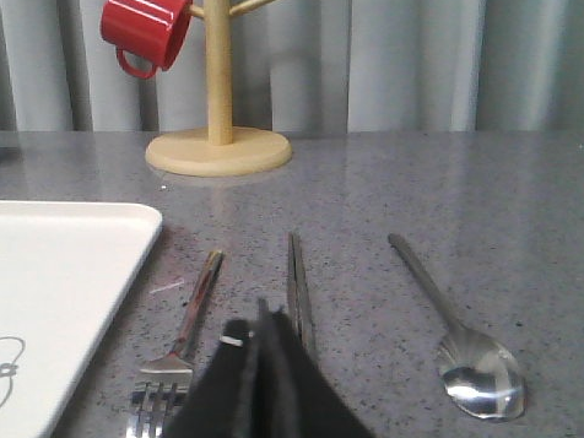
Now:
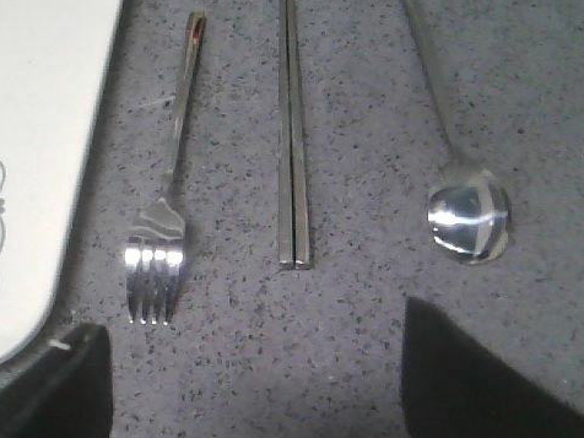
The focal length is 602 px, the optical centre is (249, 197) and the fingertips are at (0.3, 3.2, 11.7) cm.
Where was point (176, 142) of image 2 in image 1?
[190, 319]
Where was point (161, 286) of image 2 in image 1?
[164, 424]
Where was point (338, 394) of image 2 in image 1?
out of view
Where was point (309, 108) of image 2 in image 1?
[316, 307]
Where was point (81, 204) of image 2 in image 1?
[92, 371]
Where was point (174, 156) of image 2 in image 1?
[188, 328]
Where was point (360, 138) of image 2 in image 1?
[365, 327]
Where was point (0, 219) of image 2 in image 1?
[10, 379]
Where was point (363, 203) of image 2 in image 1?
[374, 372]
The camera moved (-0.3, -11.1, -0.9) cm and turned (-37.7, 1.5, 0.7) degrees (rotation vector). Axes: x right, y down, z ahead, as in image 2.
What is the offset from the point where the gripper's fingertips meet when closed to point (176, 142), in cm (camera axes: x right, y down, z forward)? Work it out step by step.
In image 1: (190, 319)
Lens distortion: small
With the camera's turn undone = (190, 319) rotated by (37.7, -1.5, -0.7) degrees = (166, -99)
Disparity in y = -99 − 142 = -241 px
Pixels from centre = -99 − 197 = -296 px
Depth = (focal length × move down − pixels from centre × move ahead) / disparity = (602 × (-11.1) − (-296) × (-0.9)) / (-241) = (-6682.2 − 266.4) / (-241) = -6948.6 / (-241) = 28.8 cm
Right of the camera = (x − centre x) × depth / focal length = (176 − 249) × 28.8 / 602 = -3.5 cm
Down from the camera = (y − centre y) × depth / focal length = (142 − 197) × 28.8 / 602 = -2.6 cm
Offset = (right, down, depth) − fingertips = (-3.5, -2.6, 28.8) − (0.3, 3.2, 11.7) = (-3.8, -5.8, 17.1) cm
Between the fingers? no
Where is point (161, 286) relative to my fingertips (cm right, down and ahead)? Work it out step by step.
In image 1: (164, 424)
Lens distortion: small
With the camera's turn undone = (164, 424) rotated by (37.7, -1.5, -0.7) degrees = (150, 14)
Disparity in y = 14 − 286 = -272 px
Pixels from centre = 14 − 197 = -183 px
Depth = (focal length × move down − pixels from centre × move ahead) / disparity = (602 × (-11.1) − (-183) × (-0.9)) / (-272) = (-6682.2 − 164.7) / (-272) = -6846.9 / (-272) = 25.2 cm
Right of the camera = (x − centre x) × depth / focal length = (161 − 249) × 25.2 / 602 = -3.7 cm
Down from the camera = (y − centre y) × depth / focal length = (286 − 197) × 25.2 / 602 = 3.7 cm
Offset = (right, down, depth) − fingertips = (-3.7, 3.7, 25.2) − (0.3, 3.2, 11.7) = (-4.0, 0.5, 13.5) cm
Between the fingers? no
